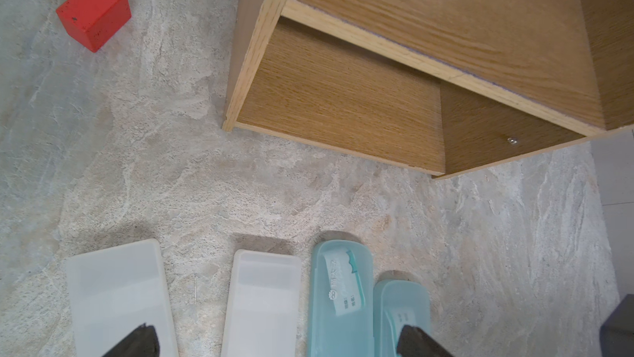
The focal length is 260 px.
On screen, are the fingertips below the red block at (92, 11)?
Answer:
Yes.
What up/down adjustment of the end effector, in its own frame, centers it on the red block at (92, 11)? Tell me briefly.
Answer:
Target offset 11.4 centimetres up.
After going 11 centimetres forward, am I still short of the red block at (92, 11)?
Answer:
yes
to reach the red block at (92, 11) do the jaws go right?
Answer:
no
